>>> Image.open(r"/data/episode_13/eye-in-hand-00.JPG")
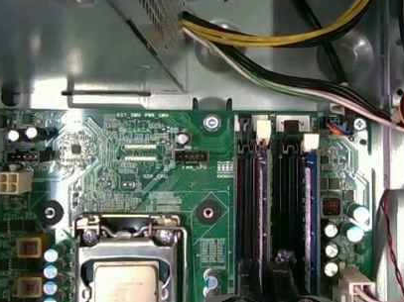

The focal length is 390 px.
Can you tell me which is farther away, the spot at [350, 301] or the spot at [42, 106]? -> The spot at [42, 106].
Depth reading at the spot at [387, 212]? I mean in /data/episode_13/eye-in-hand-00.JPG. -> About 20 cm.
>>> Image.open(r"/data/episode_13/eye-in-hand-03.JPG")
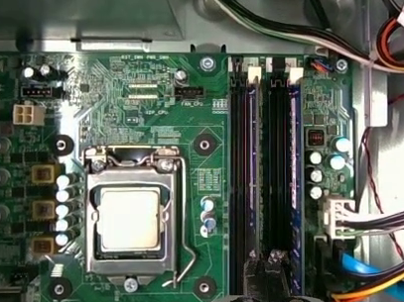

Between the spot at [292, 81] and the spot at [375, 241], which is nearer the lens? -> The spot at [292, 81].
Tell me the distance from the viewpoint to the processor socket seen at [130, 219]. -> About 21 cm.
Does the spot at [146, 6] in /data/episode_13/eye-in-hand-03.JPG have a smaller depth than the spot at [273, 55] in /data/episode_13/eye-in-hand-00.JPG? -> Yes.
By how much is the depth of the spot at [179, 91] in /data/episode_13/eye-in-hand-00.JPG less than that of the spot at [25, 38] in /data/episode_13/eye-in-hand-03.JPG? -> 3 cm.
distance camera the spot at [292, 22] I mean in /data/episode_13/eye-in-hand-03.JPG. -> About 22 cm.
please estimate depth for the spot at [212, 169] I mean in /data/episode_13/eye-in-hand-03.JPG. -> About 21 cm.
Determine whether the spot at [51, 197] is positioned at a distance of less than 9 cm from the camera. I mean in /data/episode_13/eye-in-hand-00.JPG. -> No.
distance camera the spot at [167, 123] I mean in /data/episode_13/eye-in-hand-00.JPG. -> About 19 cm.
